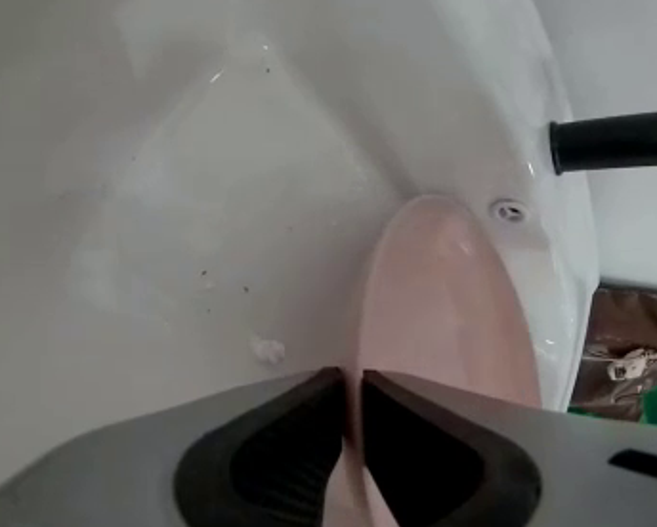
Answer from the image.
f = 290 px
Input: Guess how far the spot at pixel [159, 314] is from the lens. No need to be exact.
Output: 0.14 m
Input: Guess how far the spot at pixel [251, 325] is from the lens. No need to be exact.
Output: 0.17 m
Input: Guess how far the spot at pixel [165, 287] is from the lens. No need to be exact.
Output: 0.14 m
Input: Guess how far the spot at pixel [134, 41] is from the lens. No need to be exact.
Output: 0.08 m
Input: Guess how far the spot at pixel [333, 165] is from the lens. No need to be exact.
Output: 0.18 m
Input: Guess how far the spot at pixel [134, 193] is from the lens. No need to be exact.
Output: 0.12 m
